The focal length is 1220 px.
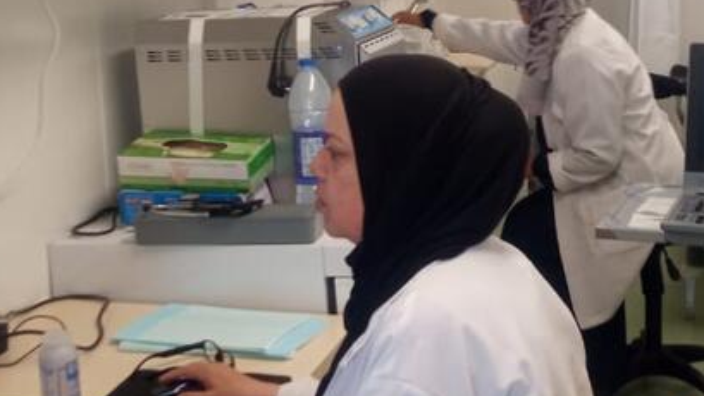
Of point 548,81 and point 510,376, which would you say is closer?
point 510,376

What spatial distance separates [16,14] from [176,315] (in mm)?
582

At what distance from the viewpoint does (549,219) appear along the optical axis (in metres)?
3.30

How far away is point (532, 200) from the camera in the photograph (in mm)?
3362

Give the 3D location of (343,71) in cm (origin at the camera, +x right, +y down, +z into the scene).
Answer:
(-1, -25, 238)

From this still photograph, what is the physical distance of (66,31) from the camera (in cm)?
229

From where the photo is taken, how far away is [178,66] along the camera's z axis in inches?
94.6

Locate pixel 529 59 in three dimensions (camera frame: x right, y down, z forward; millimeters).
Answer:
(474, -370, 3215)

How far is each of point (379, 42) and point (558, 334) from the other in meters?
1.17

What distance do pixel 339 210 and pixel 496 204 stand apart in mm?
195

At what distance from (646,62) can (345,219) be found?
3.10m

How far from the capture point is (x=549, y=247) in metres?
3.29

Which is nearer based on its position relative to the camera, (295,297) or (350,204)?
(350,204)

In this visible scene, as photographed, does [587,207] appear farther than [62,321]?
Yes

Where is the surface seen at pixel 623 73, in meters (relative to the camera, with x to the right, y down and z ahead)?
(0.71, -0.32, 3.10)

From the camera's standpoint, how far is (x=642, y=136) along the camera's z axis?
3186 mm

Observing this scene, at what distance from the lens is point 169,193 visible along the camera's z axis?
2310mm

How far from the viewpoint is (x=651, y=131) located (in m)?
3.19

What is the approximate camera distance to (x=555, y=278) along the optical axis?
3300 mm

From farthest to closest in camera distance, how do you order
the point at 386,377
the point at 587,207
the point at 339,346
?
the point at 587,207
the point at 339,346
the point at 386,377

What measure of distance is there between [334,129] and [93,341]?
740mm

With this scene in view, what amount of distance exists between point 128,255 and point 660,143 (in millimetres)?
1592

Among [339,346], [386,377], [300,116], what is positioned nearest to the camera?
[386,377]
